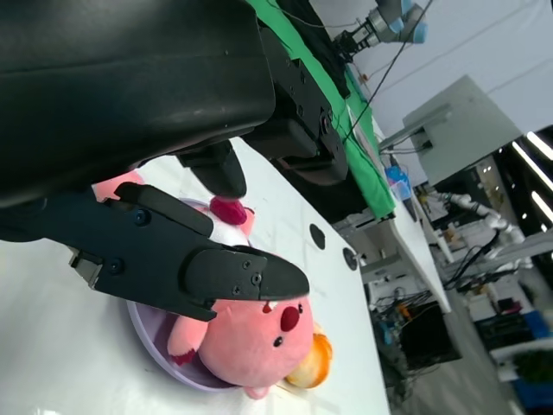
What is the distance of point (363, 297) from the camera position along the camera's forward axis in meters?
0.794

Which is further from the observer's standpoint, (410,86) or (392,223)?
(410,86)

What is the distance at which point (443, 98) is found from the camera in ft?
4.693

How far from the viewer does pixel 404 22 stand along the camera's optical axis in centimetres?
115.6

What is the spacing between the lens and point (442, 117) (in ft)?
4.678

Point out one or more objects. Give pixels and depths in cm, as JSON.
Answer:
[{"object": "plate", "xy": [149, 336], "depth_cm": 26.6}, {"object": "doll", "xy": [259, 333], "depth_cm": 28.4}]

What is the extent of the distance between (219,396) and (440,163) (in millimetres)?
1344

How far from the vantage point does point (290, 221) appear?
64.8 centimetres

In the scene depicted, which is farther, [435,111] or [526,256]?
[526,256]

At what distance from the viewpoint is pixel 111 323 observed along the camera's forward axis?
0.900 ft

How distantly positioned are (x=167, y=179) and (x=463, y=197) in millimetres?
2275

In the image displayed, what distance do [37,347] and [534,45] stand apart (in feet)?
7.255

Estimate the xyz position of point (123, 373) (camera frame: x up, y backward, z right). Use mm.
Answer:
(-130, -266, -123)

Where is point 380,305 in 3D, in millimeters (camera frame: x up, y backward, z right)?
(-772, -2688, 781)

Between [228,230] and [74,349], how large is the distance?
14.0cm

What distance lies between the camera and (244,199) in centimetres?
54.1

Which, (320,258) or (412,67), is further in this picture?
(412,67)

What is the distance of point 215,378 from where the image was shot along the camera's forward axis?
12.22 inches
